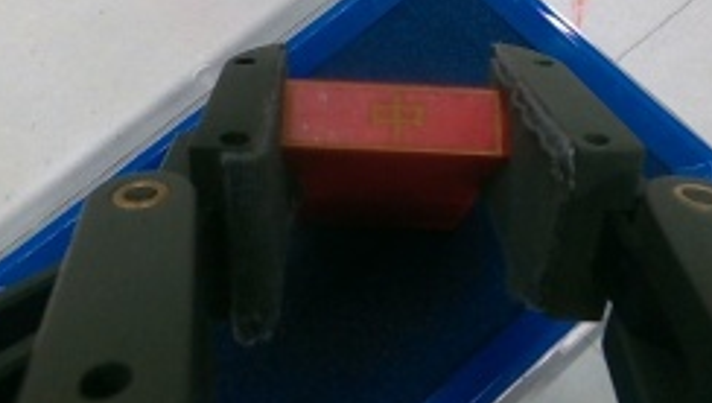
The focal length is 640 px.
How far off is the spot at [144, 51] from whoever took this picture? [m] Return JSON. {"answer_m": 0.159}
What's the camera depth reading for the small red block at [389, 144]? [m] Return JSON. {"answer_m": 0.098}
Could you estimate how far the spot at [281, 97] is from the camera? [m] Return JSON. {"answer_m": 0.097}
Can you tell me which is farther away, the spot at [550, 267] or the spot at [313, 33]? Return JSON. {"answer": "spot at [313, 33]"}
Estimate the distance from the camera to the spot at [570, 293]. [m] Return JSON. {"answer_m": 0.089}
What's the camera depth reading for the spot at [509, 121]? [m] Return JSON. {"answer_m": 0.100}
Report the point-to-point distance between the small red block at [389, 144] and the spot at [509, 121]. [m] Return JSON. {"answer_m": 0.019}
